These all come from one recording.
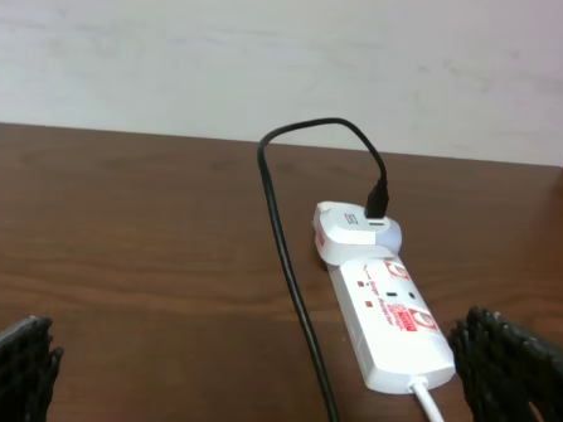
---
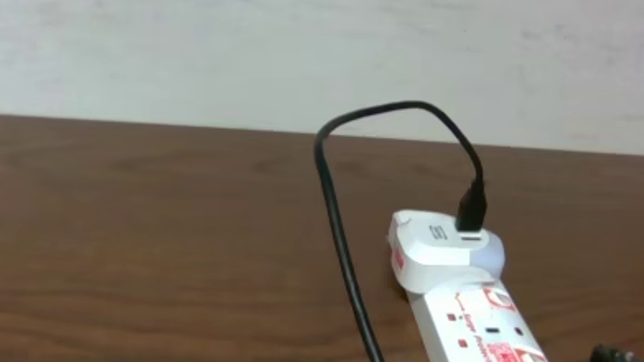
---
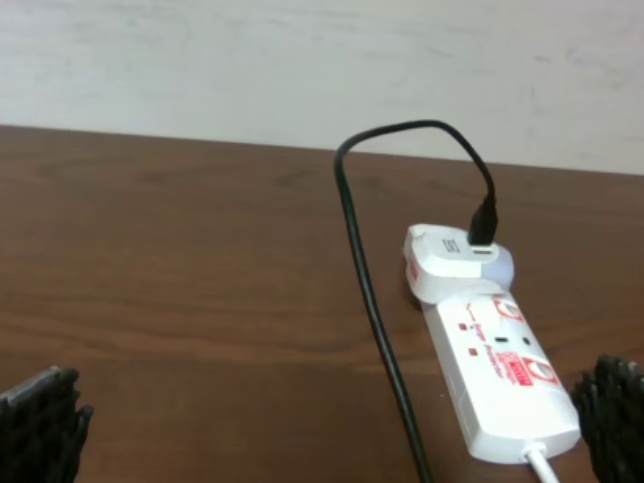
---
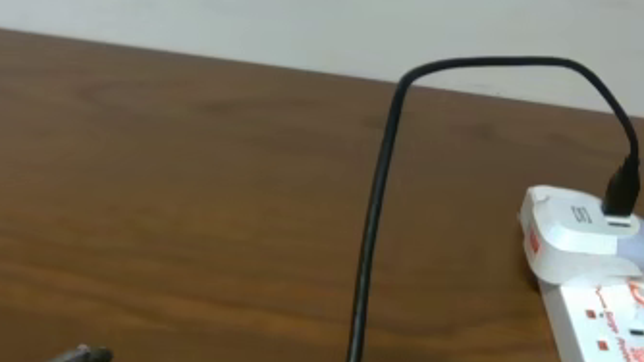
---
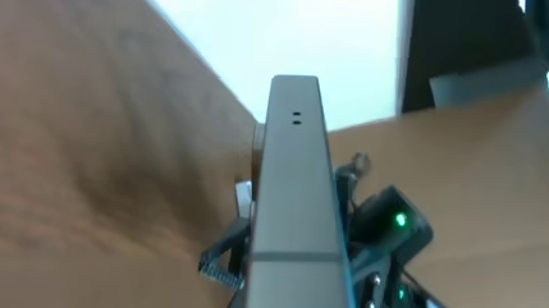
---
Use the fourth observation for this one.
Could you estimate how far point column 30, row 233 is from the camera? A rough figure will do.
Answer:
0.38 metres
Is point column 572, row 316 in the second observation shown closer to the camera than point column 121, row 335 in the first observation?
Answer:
no
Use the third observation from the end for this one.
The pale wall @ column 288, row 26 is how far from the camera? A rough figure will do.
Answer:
0.53 metres
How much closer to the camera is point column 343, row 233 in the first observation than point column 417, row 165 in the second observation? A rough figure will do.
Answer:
0.20 metres
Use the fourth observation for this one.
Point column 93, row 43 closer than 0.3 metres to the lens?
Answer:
no
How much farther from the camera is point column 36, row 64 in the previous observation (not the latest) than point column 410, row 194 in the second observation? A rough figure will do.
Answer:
0.08 metres
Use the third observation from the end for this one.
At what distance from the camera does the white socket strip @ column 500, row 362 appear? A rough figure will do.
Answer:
0.30 metres
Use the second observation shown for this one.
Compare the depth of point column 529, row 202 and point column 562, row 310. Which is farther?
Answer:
point column 529, row 202
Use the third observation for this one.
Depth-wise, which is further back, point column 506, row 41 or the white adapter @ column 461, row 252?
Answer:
point column 506, row 41
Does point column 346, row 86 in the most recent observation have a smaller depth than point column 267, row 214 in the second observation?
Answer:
no
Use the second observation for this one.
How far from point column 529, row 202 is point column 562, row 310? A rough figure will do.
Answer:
0.16 metres
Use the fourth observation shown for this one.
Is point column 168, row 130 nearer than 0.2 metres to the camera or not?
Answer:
no
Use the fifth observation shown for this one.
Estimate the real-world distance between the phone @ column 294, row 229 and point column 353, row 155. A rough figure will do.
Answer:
1.07 metres
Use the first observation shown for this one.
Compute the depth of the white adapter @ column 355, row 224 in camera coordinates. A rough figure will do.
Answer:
0.36 metres
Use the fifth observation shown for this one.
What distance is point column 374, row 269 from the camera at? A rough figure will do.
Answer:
0.31 metres
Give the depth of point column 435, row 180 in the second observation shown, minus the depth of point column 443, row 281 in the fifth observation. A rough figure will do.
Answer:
-0.47 metres
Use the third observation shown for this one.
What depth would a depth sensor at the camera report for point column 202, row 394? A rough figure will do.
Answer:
0.29 metres
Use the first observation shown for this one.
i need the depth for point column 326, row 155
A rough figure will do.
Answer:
0.59 metres
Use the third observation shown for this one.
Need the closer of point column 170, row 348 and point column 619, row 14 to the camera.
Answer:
point column 170, row 348
